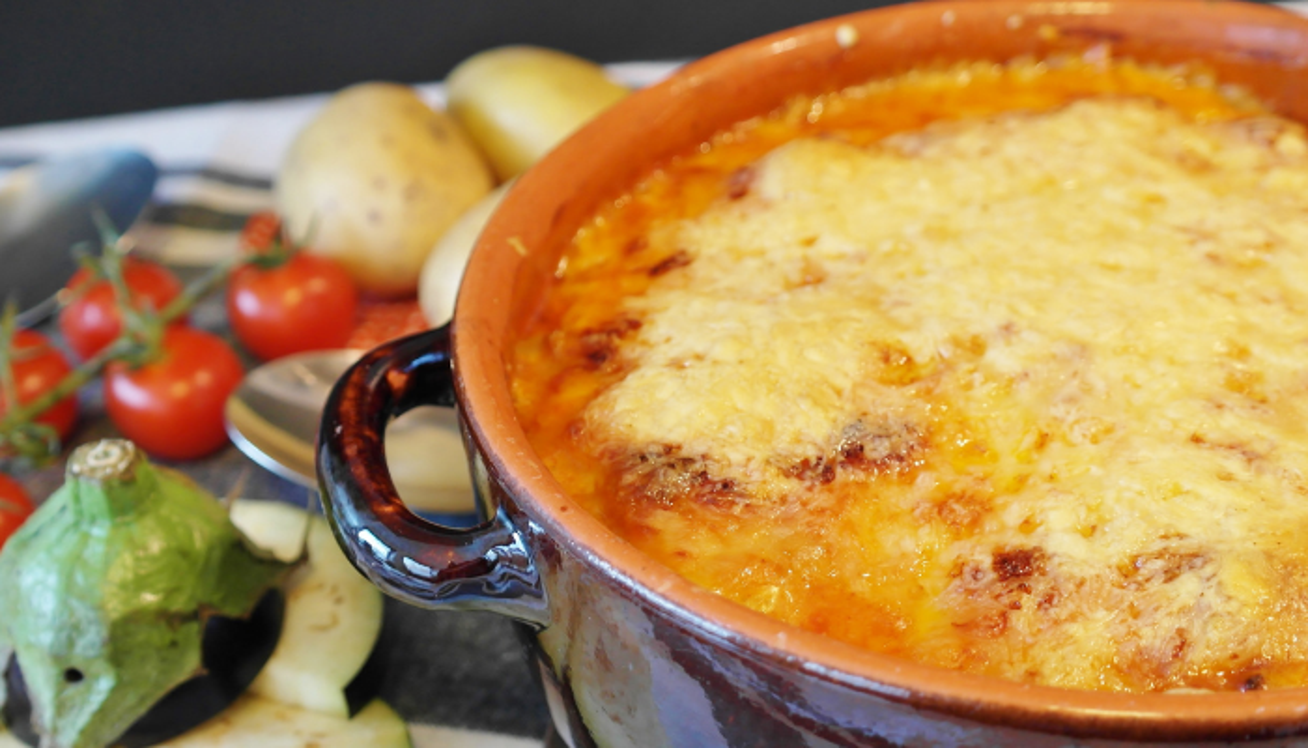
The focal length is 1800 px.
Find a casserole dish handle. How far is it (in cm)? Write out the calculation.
Position in the image: (382, 509)
Edges: (352, 367), (471, 606)
Size in pixels = √((471 - 352)² + (606 - 367)²) = 267 px
True size ≈ 4.8 cm
Distance = focal length · true size / size in pixels = 1800 · 4.8 / 267 = 32.4 cm
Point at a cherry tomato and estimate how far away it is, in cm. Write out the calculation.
Position in the image: (288, 300)
Edges: (240, 268), (348, 339)
Size in pixels = √((348 - 240)² + (339 - 268)²) = 129 px
True size ≈ 3.5 cm
Distance = focal length · true size / size in pixels = 1800 · 3.5 / 129 = 48.8 cm
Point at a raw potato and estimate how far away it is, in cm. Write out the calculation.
Position in the image: (380, 184)
Edges: (324, 253), (436, 111)
Size in pixels = √((436 - 324)² + (253 - 111)²) = 181 px
True size ≈ 5.1 cm
Distance = focal length · true size / size in pixels = 1800 · 5.1 / 181 = 50.7 cm
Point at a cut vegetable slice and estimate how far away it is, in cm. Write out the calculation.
Position in the image: (312, 612)
Edges: (290, 505), (335, 715)
Size in pixels = √((335 - 290)² + (715 - 505)²) = 215 px
True size ≈ 4.6 cm
Distance = focal length · true size / size in pixels = 1800 · 4.6 / 215 = 38.5 cm
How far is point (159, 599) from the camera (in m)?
0.366
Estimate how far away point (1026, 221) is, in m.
0.376
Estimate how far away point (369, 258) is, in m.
0.510
